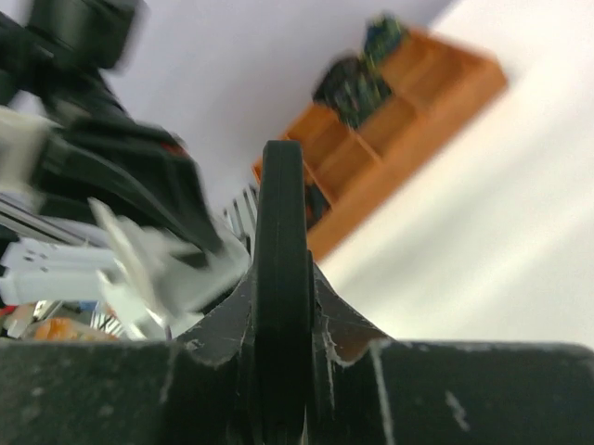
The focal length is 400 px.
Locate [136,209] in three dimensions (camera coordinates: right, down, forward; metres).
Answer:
(-0.109, -0.009, 0.270)

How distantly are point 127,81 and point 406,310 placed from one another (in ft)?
1.79

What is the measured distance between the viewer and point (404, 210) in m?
0.50

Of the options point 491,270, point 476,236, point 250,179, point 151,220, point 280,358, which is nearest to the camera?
point 280,358

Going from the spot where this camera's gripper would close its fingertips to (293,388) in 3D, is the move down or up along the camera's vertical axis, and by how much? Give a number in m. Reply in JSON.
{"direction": "down", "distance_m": 0.021}

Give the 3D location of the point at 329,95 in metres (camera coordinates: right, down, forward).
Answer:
(0.052, -0.207, 0.657)

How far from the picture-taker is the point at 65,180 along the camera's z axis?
0.25 m

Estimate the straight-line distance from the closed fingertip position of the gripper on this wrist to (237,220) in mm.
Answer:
636

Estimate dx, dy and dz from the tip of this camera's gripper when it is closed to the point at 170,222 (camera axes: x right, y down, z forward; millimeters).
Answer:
(-82, -18, 120)

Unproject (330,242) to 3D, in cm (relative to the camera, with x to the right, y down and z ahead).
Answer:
(4.6, 2.7, 54.7)

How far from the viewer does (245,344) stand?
0.246ft

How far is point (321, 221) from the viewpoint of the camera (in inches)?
20.70

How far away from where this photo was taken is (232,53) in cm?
65.8

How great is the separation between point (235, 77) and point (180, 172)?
434 millimetres

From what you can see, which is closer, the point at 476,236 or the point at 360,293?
the point at 476,236

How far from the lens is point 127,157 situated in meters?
0.27

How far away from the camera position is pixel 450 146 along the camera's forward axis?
50.2 centimetres

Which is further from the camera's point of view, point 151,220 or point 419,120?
point 419,120

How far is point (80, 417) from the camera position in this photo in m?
0.03

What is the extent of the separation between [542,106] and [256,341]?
18.79 inches

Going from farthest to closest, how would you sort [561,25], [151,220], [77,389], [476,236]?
[561,25]
[476,236]
[151,220]
[77,389]

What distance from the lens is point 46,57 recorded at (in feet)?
0.95

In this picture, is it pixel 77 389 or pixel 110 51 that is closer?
pixel 77 389

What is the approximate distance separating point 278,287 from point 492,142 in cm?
44.8

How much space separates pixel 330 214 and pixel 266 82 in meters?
0.31

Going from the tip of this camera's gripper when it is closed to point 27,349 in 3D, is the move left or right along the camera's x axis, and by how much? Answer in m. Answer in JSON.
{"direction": "left", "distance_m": 0.019}

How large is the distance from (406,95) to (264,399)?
52.1 centimetres
